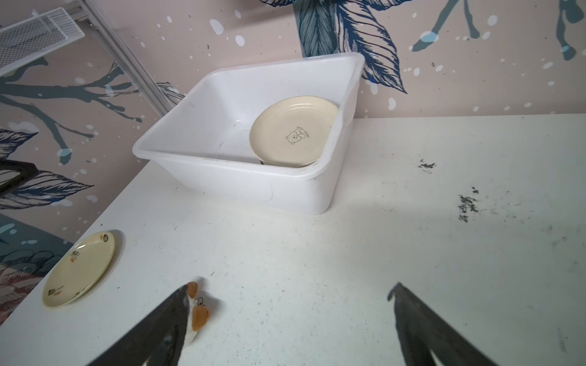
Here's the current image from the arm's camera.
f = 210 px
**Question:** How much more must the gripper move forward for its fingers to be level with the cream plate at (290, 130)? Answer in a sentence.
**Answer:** To be level with the cream plate at (290, 130), the gripper must still advance 39.1cm.

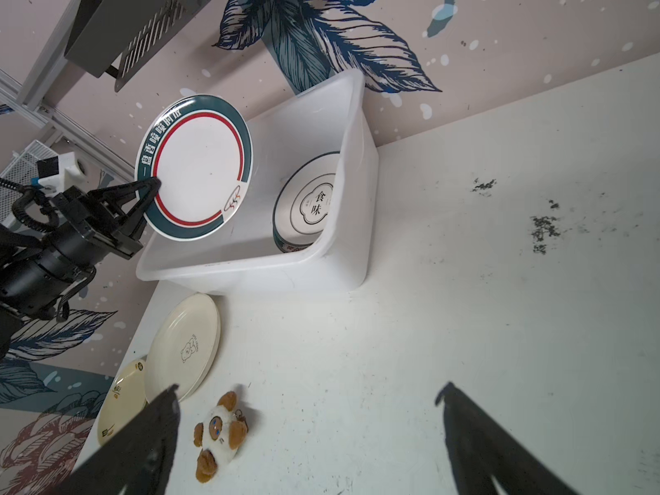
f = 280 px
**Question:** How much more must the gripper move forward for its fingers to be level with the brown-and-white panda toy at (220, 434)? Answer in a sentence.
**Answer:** To be level with the brown-and-white panda toy at (220, 434), the gripper must still advance 16.5cm.

